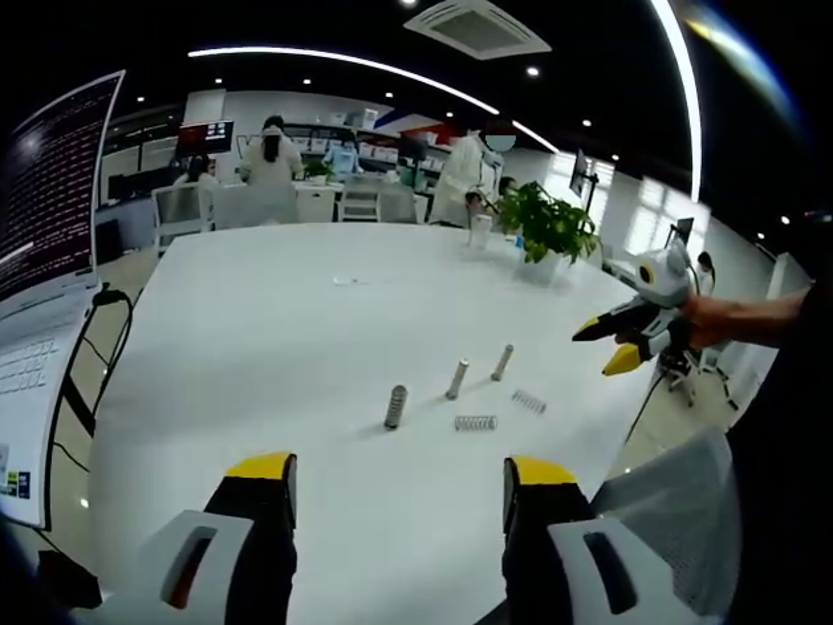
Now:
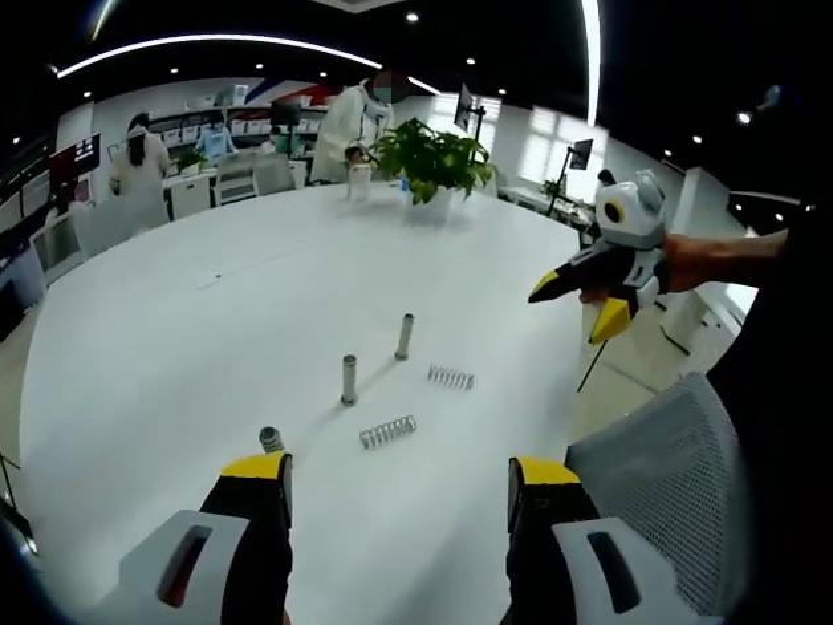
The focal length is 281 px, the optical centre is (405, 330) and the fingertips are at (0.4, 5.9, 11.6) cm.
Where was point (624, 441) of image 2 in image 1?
[645, 480]
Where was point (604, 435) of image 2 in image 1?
[631, 475]
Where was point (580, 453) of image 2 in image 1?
[609, 487]
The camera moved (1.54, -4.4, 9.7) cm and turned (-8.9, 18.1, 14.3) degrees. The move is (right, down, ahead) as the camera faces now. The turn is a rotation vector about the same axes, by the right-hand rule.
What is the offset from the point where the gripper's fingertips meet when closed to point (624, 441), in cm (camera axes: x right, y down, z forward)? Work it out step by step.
Match in image 1: (645, 480)
Lens distortion: too large to triangulate
Estimated depth ≈ 19.4 cm
Right of the camera ≈ 21.1 cm
Down from the camera ≈ 10.6 cm
Offset = (right, down, depth) − fingertips = (21.1, 10.6, 19.4) − (0.4, 5.9, 11.6) = (20.7, 4.7, 7.8) cm
Would the fingertips close on that exact spot? no
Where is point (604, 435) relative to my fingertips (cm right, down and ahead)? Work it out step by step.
Match in image 1: (631, 475)
Lens distortion: too large to triangulate
Estimated depth ≈ 22.2 cm
Right of the camera ≈ 20.6 cm
Down from the camera ≈ 10.9 cm
Offset = (right, down, depth) − fingertips = (20.6, 10.9, 22.2) − (0.4, 5.9, 11.6) = (20.2, 5.0, 10.6) cm
Would the fingertips close on that exact spot? no
